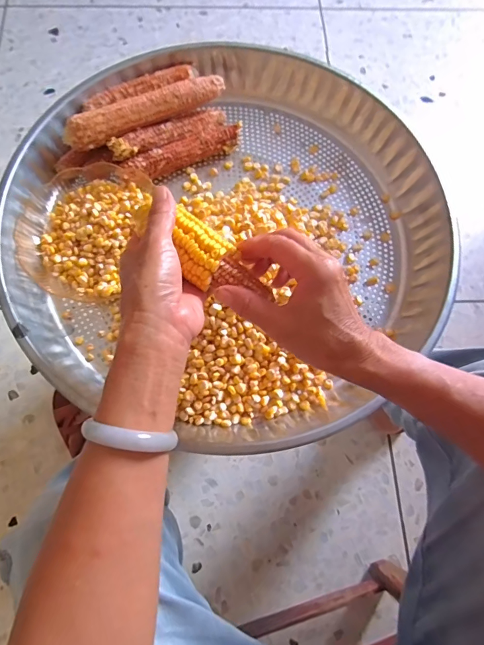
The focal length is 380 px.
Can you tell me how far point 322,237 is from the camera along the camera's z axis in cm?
48.6

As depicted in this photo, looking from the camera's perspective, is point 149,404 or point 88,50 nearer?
point 149,404

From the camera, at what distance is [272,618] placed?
59.9 centimetres

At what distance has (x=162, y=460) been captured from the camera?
0.829ft

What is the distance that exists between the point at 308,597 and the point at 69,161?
782 mm

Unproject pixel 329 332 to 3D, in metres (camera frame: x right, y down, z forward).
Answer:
(0.063, 0.007, 0.283)

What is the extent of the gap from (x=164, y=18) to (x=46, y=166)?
915 mm

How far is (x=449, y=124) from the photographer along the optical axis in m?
1.083

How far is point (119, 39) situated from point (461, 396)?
4.065 ft

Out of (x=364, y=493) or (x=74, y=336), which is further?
(x=364, y=493)

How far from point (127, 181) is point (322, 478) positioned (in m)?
0.615

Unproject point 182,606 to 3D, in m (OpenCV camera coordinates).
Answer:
(-0.045, 0.210, 0.280)

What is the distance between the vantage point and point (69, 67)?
99.4 cm

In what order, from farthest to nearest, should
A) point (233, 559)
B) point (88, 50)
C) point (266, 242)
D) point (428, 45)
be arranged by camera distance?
1. point (428, 45)
2. point (88, 50)
3. point (233, 559)
4. point (266, 242)

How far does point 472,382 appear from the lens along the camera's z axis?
0.947 ft

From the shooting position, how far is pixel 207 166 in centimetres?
51.0

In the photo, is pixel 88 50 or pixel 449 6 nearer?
pixel 88 50

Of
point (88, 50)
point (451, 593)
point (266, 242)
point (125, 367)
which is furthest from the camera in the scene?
point (88, 50)

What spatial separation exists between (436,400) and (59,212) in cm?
44.0

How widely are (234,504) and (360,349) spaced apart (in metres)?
0.535

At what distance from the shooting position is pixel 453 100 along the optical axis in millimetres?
1094

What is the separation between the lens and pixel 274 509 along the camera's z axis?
71.0 cm

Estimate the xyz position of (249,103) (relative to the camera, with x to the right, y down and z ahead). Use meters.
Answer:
(0.010, -0.313, 0.549)
